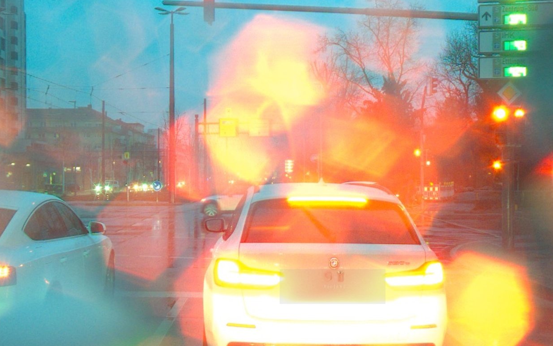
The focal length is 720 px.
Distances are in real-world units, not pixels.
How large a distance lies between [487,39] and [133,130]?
1389 inches

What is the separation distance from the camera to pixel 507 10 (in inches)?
641

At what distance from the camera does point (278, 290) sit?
15.9 ft

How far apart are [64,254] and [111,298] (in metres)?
2.31

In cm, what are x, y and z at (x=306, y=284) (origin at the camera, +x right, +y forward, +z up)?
(20, 484, -71)

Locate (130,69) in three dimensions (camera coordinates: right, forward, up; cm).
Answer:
(-976, 4832, 657)

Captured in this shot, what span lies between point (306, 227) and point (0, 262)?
7.25 feet

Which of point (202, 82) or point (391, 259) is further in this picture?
point (202, 82)

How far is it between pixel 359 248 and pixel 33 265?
247 centimetres

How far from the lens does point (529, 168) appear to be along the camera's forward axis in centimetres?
7735

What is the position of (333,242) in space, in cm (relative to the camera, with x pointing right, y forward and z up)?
(38, 486, -44)

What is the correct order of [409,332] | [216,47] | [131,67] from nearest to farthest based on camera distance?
[409,332] < [131,67] < [216,47]

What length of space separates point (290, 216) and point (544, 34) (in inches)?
515

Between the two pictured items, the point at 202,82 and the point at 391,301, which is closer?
the point at 391,301

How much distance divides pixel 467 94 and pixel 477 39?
1201 mm

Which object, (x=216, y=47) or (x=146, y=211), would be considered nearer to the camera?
(x=146, y=211)

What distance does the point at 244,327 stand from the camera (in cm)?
455

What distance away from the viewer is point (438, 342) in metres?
4.82

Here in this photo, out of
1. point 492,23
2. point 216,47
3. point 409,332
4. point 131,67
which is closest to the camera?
point 409,332

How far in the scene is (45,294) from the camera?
5603mm

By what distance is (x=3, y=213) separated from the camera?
17.8ft

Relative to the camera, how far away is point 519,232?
4806mm

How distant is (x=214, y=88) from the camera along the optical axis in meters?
69.0
